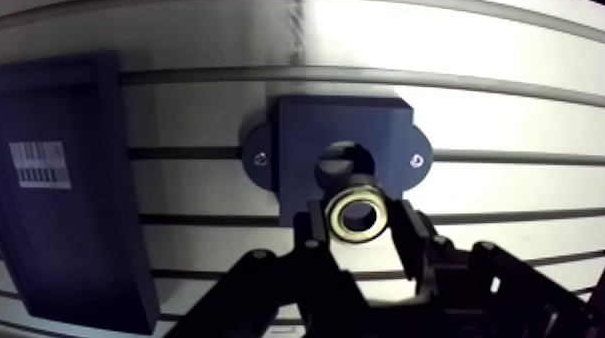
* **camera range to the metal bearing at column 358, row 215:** 18.5 centimeters
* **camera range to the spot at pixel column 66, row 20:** 19.4 centimeters
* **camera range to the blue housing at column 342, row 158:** 23.5 centimeters
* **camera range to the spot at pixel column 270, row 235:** 26.4 centimeters
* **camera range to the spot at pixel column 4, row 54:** 19.8 centimeters
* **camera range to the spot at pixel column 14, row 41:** 19.5 centimeters
